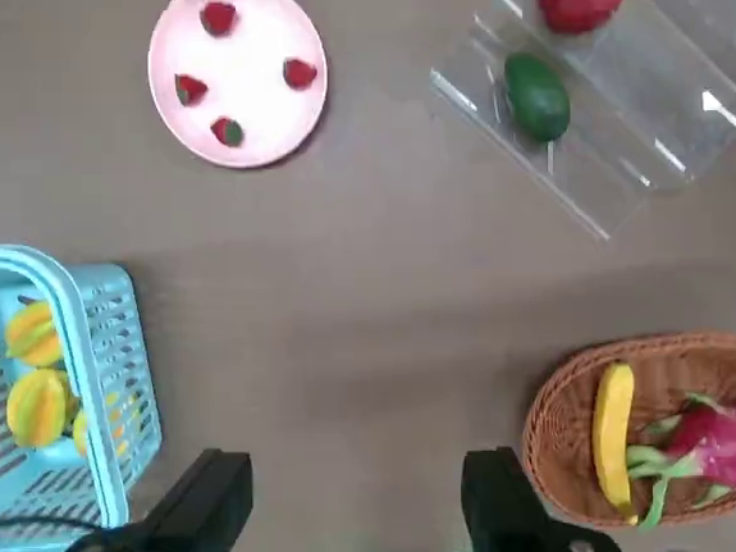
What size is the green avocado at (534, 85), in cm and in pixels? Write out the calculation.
Real size ≈ 8.9 cm
Endpoints: (526, 54), (549, 139)
Apparent size = √((549 − 526)² + (139 − 54)²) = 88 px
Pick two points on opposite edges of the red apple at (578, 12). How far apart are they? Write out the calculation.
Real size ≈ 5.8 cm
Endpoints: (543, 12), (613, 12)
Apparent size = 613 − 543 = 70 px
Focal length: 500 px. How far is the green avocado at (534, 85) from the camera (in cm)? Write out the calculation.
Depth = focal length × real size / apparent size = 500 × 8.9 / 88 = 50.6 cm
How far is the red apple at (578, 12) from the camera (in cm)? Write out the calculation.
Depth = focal length × real size / apparent size = 500 × 5.8 / 70 = 41.4 cm
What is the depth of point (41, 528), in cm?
52.9
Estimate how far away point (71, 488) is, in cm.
59.0
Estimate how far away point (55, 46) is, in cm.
55.9
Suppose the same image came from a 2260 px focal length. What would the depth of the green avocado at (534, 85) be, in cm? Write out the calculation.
Depth = focal length × real size / apparent size = 2260 × 8.9 / 88 = 228.6 cm
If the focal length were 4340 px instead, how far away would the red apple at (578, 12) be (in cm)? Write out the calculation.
Depth = focal length × real size / apparent size = 4340 × 5.8 / 70 = 359.6 cm
